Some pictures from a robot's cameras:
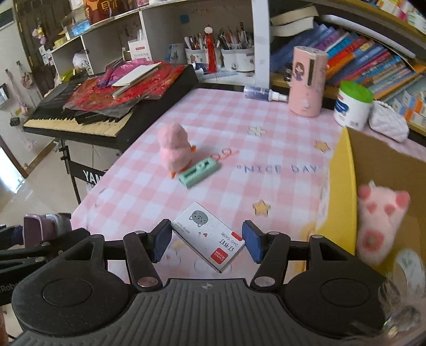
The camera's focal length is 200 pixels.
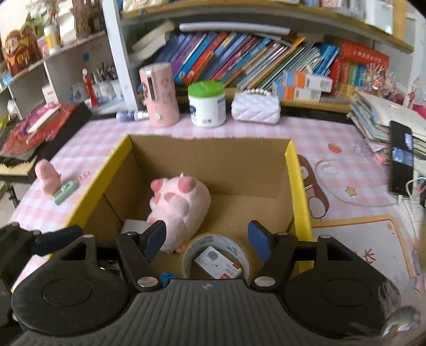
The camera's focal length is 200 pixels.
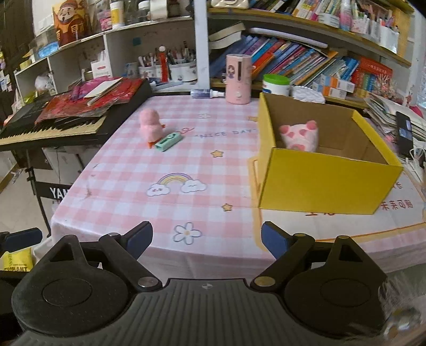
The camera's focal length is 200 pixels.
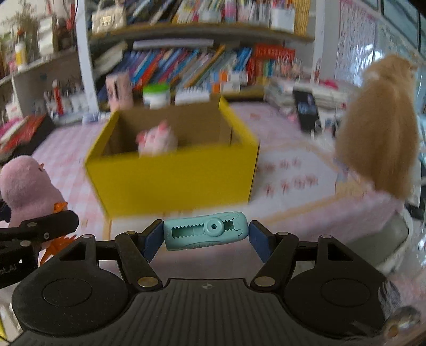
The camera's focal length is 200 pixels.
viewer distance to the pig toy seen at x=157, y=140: 372mm.
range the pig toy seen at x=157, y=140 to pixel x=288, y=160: 301mm.
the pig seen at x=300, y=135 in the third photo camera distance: 353mm.
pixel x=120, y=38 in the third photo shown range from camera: 708mm.
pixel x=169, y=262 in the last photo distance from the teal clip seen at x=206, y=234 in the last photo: 157mm.
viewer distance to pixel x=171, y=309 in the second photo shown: 45mm.
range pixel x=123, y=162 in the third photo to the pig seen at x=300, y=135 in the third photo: 374mm.
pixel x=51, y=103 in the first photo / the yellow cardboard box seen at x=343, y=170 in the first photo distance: 1098mm.
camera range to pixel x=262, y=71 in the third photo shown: 682mm.
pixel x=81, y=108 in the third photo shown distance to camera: 546mm.
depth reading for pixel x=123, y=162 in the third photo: 413mm.
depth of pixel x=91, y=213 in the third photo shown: 310mm.
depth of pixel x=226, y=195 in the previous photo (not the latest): 336mm.
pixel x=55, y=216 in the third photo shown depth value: 300mm.
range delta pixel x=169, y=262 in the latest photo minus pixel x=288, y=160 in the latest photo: -191mm.
